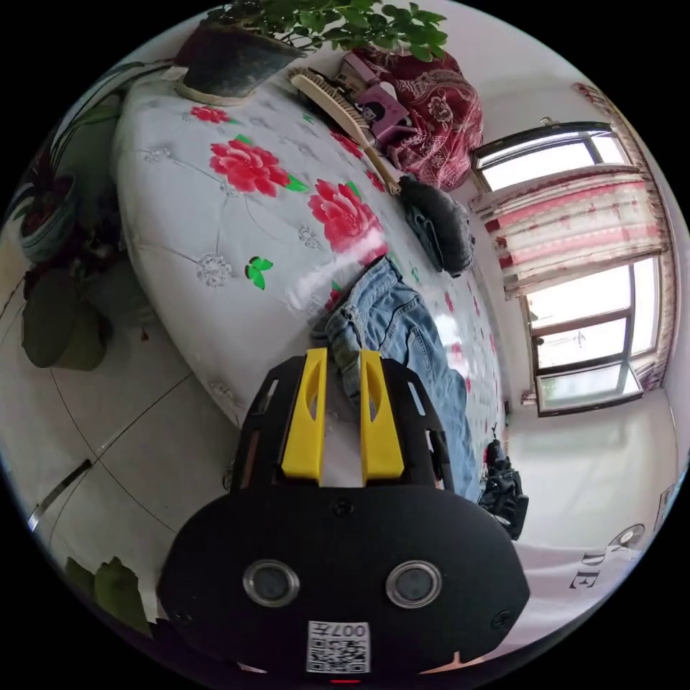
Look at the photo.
Measured from the camera, pixel (423,461) is 6.3 centimeters away.
Along the camera's viewing axis, pixel (387,175) is 41.8 centimeters out.
Taking pixel (226,316) as the reference, pixel (292,217) is farther away by 6.6 centimeters.
Looking through the camera, pixel (520,357) is about 154.1 centimeters away.
Pixel (384,481) and pixel (506,328) differ in depth, and the closer of them is pixel (384,481).
